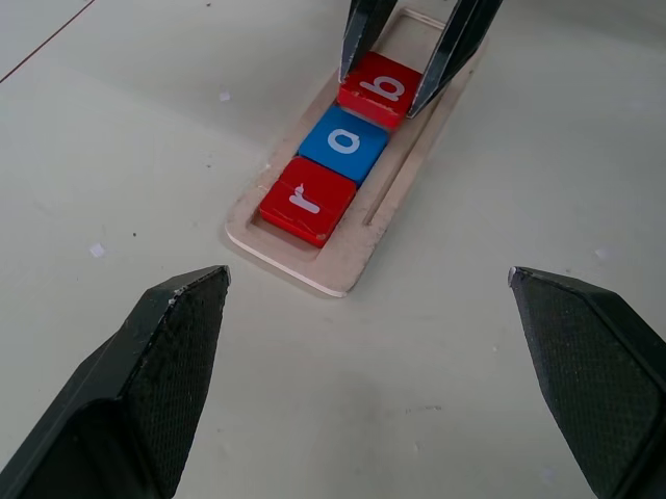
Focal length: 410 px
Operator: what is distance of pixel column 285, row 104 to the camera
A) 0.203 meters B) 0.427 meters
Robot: A
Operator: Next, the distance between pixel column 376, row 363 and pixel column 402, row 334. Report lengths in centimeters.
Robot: 1.5 centimeters
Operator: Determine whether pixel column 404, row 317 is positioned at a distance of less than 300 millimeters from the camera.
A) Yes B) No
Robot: A
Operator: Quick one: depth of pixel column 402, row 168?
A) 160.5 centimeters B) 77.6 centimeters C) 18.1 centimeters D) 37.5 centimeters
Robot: C
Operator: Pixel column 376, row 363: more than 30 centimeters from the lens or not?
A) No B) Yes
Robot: A
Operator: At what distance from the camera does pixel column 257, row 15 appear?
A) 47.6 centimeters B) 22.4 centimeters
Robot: B
